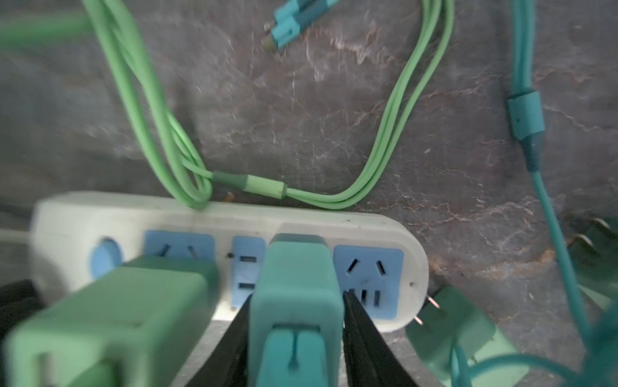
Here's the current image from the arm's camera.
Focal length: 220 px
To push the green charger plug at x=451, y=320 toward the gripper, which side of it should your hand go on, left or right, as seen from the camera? right
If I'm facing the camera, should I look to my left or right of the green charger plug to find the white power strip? right
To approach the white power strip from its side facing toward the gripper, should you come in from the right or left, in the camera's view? right
